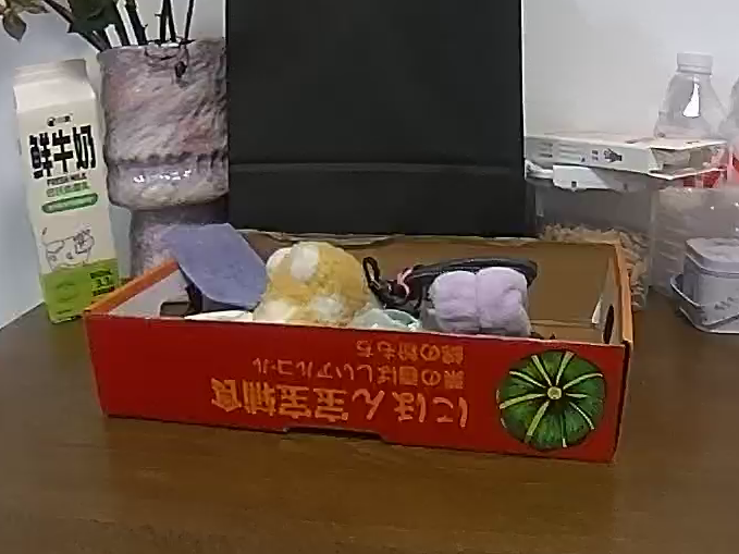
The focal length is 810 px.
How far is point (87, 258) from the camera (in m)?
0.694
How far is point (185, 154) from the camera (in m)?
0.671
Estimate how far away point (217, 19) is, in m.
0.738
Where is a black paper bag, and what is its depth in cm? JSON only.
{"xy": [372, 99], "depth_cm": 63.1}
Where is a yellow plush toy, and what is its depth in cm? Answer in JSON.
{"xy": [312, 277], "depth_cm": 48.3}
